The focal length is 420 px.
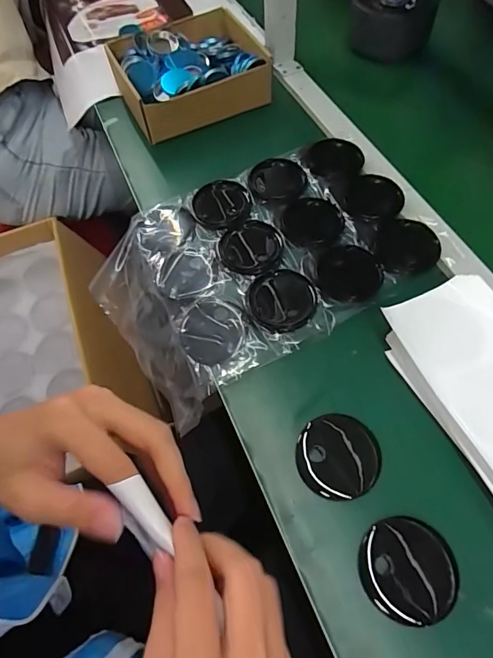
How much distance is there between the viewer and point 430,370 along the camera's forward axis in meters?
0.412

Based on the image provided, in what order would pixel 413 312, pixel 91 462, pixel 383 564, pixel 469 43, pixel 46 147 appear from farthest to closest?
pixel 46 147 → pixel 469 43 → pixel 413 312 → pixel 383 564 → pixel 91 462

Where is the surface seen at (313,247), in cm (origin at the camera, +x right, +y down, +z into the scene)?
(8.2, -9.9, 51.2)

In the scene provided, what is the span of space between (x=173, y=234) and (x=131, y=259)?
0.277 ft

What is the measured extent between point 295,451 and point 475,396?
0.177 m

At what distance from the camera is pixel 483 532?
0.358 m

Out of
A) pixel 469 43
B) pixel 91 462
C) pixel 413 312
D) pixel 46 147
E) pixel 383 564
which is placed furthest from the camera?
pixel 46 147

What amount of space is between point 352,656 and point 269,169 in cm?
53.1

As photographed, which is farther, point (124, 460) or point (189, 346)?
point (189, 346)

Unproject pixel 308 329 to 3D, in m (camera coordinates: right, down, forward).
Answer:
(0.068, 0.001, 0.461)

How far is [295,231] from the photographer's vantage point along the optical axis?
531 millimetres

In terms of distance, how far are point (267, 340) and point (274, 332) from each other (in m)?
0.012

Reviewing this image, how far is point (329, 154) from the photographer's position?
23.05 inches

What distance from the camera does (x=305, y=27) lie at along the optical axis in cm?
92.8

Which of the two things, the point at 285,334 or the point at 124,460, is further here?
the point at 285,334

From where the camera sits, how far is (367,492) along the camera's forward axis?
0.384 metres

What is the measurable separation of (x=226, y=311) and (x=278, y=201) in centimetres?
17.8

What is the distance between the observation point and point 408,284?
0.482 m

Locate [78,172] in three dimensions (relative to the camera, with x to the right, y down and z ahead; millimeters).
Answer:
(-361, -336, 904)

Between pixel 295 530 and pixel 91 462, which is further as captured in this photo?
pixel 295 530

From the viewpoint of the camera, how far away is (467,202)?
874 mm

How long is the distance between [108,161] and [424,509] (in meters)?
0.871

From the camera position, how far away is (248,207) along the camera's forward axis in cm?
54.6
